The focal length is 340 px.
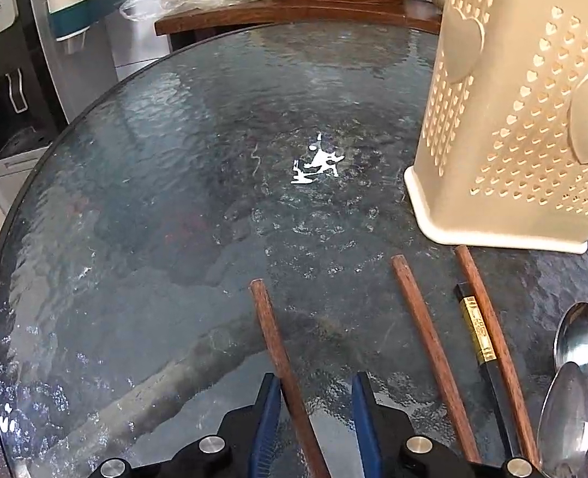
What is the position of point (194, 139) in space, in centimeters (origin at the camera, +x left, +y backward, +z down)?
(7.5, -24.0, -7.7)

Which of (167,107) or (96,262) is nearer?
(96,262)

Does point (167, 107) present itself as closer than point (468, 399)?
No

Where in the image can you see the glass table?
(144, 213)

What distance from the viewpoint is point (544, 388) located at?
0.117 metres

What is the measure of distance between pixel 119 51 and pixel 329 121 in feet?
2.557

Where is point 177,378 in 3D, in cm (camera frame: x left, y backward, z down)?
(5.2, -12.9, 5.8)

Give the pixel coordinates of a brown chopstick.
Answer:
(288, 387)

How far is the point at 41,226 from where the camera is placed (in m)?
0.193

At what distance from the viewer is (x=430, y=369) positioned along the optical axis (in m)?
0.128

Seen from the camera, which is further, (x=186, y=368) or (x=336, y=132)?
(x=336, y=132)

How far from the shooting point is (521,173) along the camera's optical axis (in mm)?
131

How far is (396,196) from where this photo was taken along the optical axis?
19.5 cm

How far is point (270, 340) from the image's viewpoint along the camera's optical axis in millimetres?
139

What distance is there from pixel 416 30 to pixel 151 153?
50.3cm

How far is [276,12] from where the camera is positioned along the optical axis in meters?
0.581

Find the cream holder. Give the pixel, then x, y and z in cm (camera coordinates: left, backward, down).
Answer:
(547, 136), at (-10.6, -10.9, -5.0)

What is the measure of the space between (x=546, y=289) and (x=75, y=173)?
34.1 centimetres

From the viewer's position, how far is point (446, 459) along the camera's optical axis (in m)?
0.059

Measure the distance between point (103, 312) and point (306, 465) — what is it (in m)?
0.123
